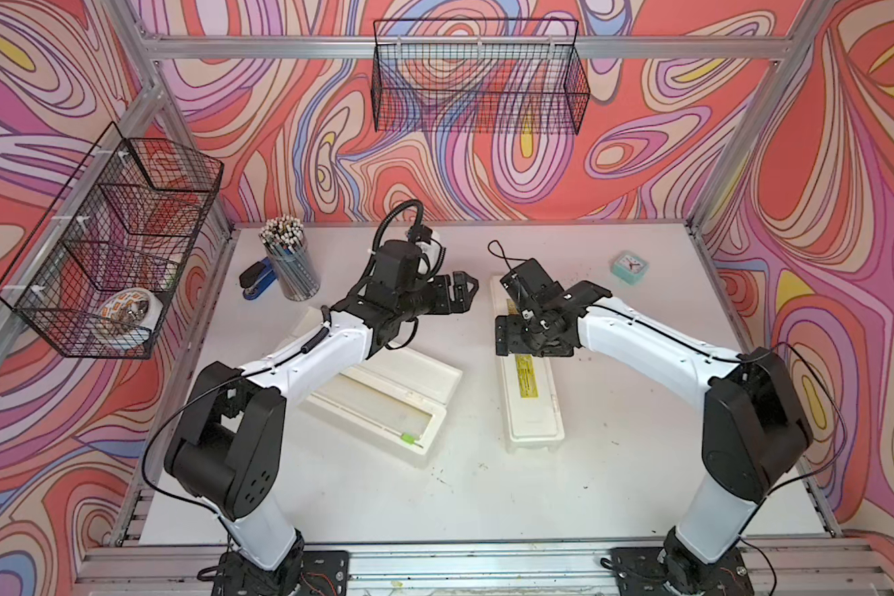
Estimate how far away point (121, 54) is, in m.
0.87
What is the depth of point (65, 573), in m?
0.73
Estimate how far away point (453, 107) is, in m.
1.03
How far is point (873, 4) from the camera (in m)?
0.77
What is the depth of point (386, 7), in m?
0.88
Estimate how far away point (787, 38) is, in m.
0.91
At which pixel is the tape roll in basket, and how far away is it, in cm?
(130, 307), 74.3 cm
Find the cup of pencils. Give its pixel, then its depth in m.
(284, 237), 0.953 m
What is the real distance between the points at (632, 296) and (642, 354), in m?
0.58
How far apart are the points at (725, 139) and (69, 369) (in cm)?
131.7
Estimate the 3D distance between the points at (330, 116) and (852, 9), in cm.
94.1
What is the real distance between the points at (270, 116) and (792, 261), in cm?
107.0
